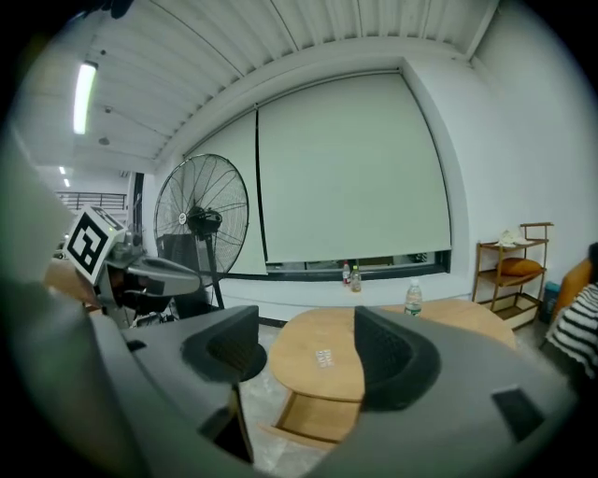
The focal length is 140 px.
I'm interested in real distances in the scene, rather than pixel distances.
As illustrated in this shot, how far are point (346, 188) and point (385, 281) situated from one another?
902 mm

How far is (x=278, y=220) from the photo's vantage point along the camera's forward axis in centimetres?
137.1

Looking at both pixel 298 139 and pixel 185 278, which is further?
pixel 298 139

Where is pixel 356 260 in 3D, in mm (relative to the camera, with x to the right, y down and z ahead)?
(474, 195, 1190)

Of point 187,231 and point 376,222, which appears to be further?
point 376,222

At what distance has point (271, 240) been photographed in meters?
1.415

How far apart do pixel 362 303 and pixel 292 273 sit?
90.0 cm

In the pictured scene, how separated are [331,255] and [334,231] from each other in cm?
20.9

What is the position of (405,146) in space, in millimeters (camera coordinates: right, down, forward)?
(906, -815, 942)

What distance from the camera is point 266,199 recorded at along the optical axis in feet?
4.592

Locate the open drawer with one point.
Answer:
(319, 414)

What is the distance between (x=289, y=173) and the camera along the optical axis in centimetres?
130.2

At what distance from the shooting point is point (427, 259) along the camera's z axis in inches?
47.79

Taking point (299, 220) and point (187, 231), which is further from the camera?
point (299, 220)

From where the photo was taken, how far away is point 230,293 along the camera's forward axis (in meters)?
1.467

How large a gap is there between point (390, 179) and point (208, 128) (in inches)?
99.88

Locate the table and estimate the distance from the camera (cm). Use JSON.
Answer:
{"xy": [312, 358], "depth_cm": 41.5}

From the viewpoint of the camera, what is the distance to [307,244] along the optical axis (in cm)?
129.6

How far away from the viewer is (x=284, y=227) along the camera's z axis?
1358 mm
